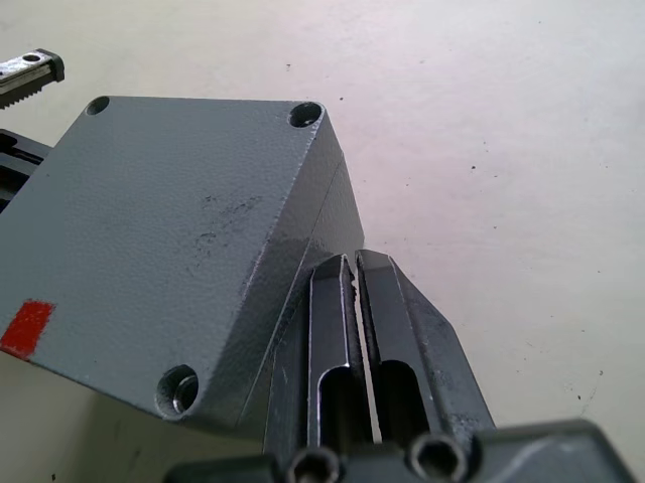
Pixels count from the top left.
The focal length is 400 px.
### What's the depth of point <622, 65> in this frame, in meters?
0.151 meters.

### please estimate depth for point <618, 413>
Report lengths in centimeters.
9.7 centimeters.

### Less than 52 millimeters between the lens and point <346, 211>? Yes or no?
No.

